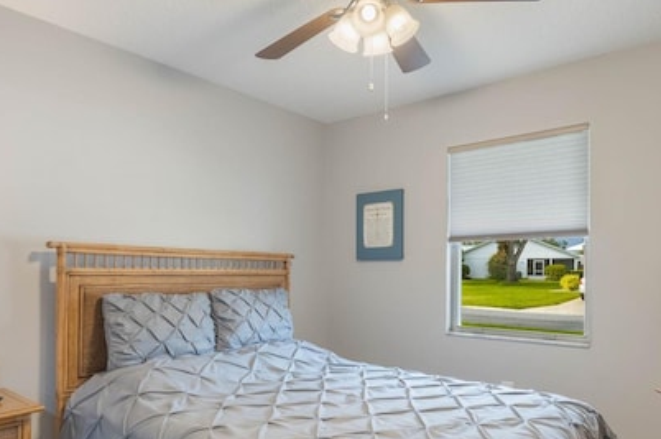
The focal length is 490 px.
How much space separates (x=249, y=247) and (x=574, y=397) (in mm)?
2442

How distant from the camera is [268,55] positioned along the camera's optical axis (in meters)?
2.38

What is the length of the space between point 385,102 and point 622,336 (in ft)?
7.50

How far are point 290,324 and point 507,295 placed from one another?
155 centimetres

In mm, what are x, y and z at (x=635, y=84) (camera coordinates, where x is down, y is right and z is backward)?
(-768, 1763, -2838)

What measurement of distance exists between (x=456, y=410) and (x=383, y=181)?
2290 mm

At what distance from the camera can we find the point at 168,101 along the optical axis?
327 cm

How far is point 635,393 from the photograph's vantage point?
2664 millimetres

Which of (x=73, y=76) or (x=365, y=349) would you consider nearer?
(x=73, y=76)

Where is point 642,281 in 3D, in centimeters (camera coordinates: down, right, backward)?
(36, 180, -271)

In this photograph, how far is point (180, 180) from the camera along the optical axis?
3.30 meters

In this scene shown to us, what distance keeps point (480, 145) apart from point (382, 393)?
6.53ft

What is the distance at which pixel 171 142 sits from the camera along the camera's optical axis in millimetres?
3276

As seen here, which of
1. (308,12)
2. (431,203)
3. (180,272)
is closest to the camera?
(308,12)

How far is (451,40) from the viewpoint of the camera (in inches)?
111

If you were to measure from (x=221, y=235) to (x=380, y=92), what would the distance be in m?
1.55

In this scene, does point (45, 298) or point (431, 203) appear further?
point (431, 203)

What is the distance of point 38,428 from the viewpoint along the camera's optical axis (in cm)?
254

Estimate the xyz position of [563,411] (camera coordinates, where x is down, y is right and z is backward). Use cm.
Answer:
(82, 99, -196)

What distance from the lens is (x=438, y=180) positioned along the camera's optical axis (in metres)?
3.64

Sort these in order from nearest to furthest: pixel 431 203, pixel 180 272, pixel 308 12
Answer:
pixel 308 12
pixel 180 272
pixel 431 203

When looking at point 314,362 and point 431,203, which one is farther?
point 431,203

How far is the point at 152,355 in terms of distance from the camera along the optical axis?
8.26 feet
